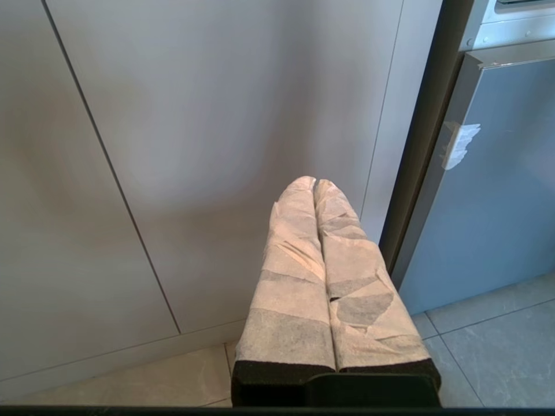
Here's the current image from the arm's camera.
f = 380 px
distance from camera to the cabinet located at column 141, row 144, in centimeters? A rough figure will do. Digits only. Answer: 57
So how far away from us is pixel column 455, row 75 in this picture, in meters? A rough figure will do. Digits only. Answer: 0.63
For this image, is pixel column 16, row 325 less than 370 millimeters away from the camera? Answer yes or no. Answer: No.
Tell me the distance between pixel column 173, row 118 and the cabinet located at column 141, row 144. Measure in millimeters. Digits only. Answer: 65
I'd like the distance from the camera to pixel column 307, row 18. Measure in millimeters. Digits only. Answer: 516
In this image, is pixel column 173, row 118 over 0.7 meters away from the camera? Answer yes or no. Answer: No.
